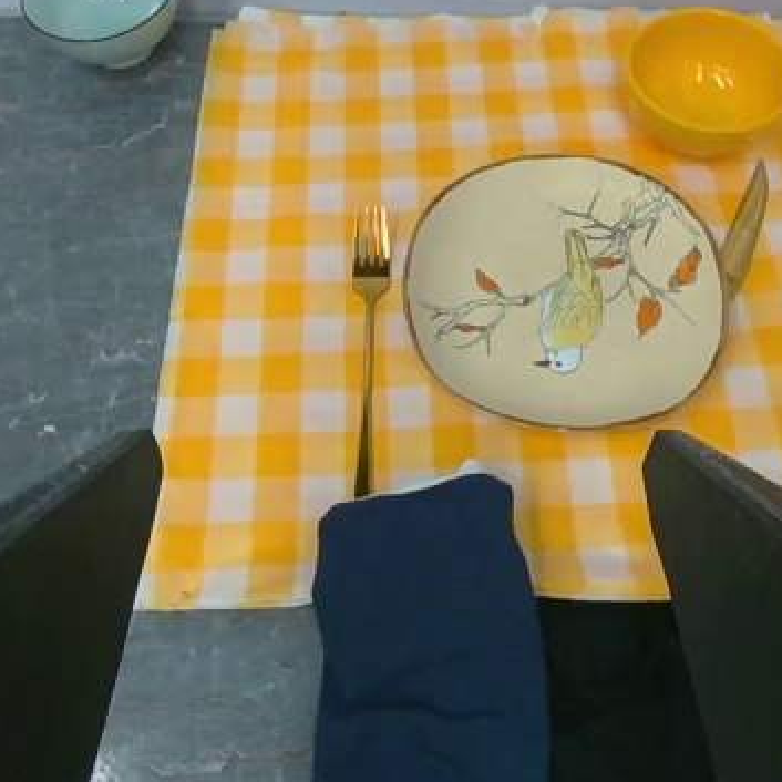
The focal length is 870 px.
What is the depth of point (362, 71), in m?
0.644
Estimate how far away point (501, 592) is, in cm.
42.3
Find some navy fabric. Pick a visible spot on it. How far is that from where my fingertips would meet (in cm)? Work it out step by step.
Where the fingertips would meet: at (401, 448), depth ≈ 14.9 cm
Navy fabric: at (433, 714), depth ≈ 40.8 cm
Forward = object depth − fingertip depth = 40.8 − 14.9 = 25.9 cm
Right of the fingertips ≈ 1.2 cm
Down from the fingertips ≈ 16.2 cm
Total distance = √(forward² + right² + down²) = √(25.9² + 1.2² + 16.2²) = 30.6 cm
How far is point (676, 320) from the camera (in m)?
0.524
